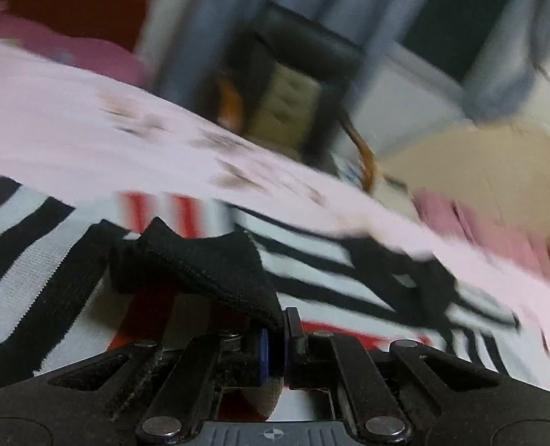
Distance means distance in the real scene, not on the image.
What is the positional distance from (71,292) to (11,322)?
0.126 ft

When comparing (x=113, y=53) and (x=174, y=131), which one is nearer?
(x=174, y=131)

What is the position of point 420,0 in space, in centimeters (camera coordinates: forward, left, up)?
(123.0, -56.1, 86.2)

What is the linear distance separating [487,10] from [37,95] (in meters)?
1.785

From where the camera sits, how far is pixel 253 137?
1240 millimetres

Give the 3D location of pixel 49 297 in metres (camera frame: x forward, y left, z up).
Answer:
(0.166, 0.113, -0.037)

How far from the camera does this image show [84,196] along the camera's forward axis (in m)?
0.236

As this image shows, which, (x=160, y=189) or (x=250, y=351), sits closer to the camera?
(x=250, y=351)

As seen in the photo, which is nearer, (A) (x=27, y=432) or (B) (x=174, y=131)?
(A) (x=27, y=432)

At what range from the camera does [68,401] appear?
6.1cm

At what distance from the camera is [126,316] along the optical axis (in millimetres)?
182

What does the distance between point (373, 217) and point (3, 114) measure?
386 millimetres

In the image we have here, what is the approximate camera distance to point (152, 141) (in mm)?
329

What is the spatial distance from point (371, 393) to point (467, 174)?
1.832 m

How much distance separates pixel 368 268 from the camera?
1.095ft

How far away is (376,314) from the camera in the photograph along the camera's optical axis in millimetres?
287

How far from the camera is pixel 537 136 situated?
1.532m
